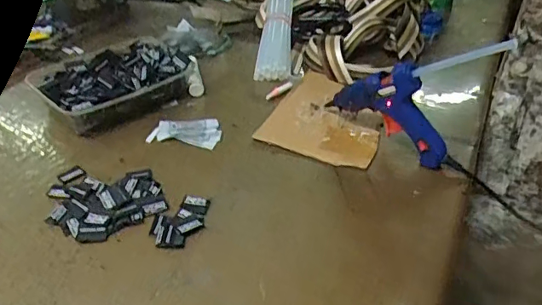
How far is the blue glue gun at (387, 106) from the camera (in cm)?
51.8
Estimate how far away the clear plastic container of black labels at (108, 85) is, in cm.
60.6
